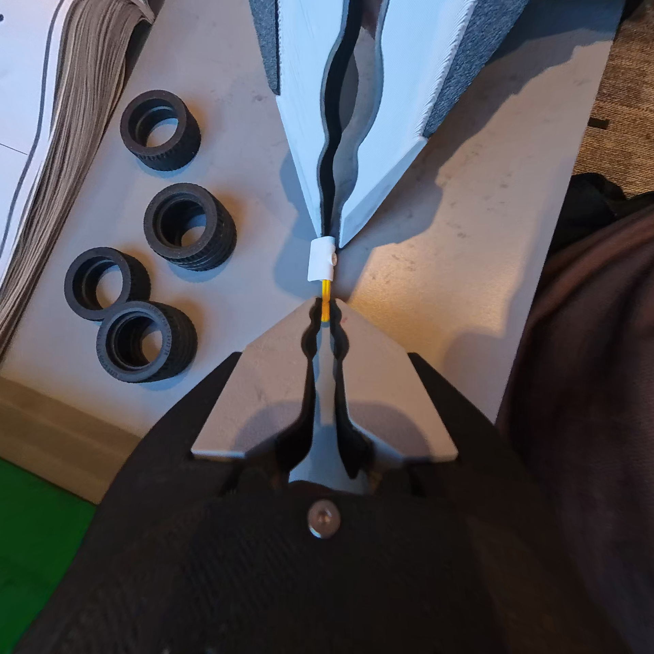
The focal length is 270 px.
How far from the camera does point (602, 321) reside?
13.2 cm

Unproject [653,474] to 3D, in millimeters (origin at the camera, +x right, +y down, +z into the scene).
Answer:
(115, 52, 96)

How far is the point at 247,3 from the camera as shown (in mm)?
177

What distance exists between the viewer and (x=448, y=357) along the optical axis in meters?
0.146

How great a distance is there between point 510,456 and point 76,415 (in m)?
0.216

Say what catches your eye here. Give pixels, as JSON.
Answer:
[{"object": "thin yellow axle", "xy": [325, 297]}]

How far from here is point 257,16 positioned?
97 millimetres

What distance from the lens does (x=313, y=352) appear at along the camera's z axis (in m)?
0.114

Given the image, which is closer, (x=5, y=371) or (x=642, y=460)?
(x=642, y=460)

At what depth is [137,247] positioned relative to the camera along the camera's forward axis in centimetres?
16.9

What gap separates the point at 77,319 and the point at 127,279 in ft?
0.165

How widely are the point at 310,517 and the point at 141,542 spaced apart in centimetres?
2.9

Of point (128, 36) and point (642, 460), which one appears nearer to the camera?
point (642, 460)

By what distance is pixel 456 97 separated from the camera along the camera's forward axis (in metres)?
0.091

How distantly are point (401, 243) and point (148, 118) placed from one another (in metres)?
0.173

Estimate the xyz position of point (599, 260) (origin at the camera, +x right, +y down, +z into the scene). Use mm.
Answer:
(158, -39, 159)

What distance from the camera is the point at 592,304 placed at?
13.9cm
